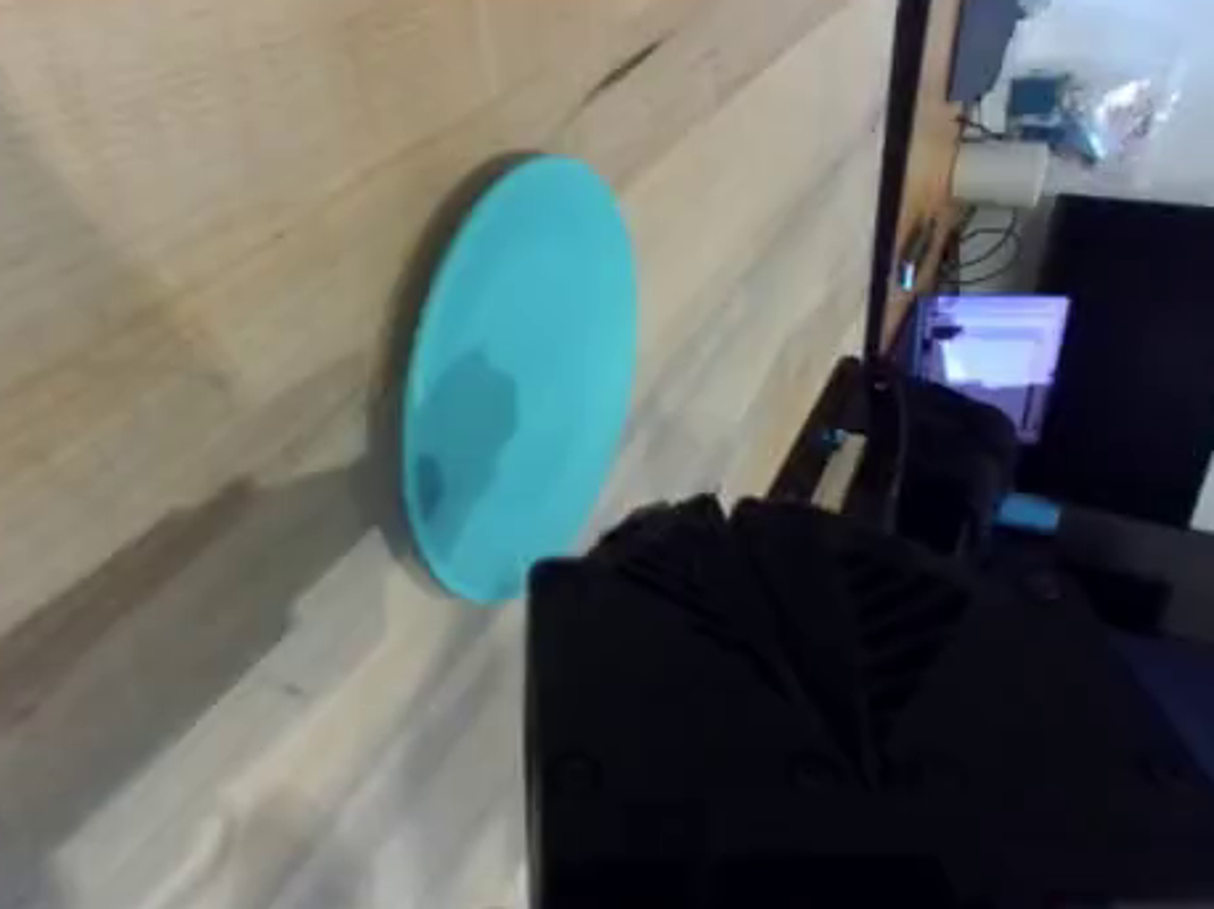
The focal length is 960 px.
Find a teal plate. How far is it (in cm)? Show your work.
Pixel: (518, 396)
Edge pixels: (469, 597), (572, 161)
Apparent size = √((572 - 469)² + (597 - 161)²) = 448 px
True size ≈ 11.1 cm
Distance = focal length × true size / apparent size = 960 × 11.1 / 448 = 23.8 cm
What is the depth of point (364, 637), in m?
0.216
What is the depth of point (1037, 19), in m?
1.875
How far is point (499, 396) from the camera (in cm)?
23.5
